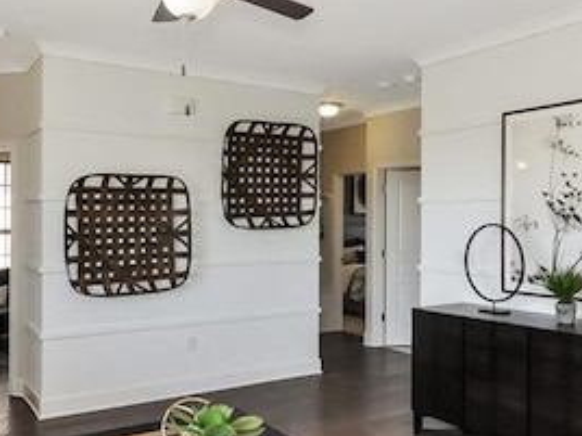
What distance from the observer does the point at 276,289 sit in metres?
5.89

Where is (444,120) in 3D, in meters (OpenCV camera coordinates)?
(1.12, -0.70, 4.78)

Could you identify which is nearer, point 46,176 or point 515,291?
point 515,291

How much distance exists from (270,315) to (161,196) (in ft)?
4.59

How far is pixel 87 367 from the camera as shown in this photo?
200 inches

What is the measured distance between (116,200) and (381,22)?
2.34 m

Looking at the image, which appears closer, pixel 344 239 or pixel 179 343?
pixel 179 343

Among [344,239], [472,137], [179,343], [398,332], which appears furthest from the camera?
[344,239]

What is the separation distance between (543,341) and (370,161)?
4290mm

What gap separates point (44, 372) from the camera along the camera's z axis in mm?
4922

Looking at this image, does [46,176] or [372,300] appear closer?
[46,176]

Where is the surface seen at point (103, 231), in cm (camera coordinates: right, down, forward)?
(-134, 10, 507)

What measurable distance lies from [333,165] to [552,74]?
14.7 ft

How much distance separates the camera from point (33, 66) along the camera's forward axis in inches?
208

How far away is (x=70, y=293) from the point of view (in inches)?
198

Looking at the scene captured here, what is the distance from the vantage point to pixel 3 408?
17.1 feet

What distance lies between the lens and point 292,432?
14.6ft

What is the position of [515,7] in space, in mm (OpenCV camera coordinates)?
(1316, -1221, 3836)

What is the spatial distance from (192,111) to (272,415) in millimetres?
2447

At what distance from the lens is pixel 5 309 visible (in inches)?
296

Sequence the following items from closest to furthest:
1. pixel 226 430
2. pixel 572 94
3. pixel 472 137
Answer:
pixel 226 430, pixel 572 94, pixel 472 137

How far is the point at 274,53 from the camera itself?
5.02m

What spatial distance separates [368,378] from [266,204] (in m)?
1.78
